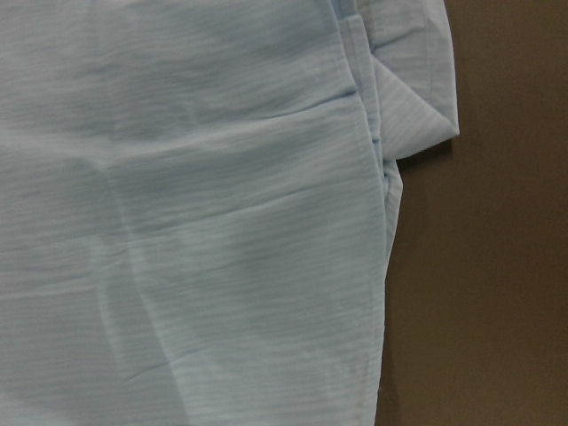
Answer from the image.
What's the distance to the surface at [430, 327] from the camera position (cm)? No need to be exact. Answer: 23 cm
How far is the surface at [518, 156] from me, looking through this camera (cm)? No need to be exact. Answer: 23 cm
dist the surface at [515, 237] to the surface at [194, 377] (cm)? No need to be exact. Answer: 20 cm
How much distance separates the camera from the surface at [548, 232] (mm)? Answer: 221 mm
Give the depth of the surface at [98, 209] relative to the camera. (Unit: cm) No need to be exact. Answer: 26 cm
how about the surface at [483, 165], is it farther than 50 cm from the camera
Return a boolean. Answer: false
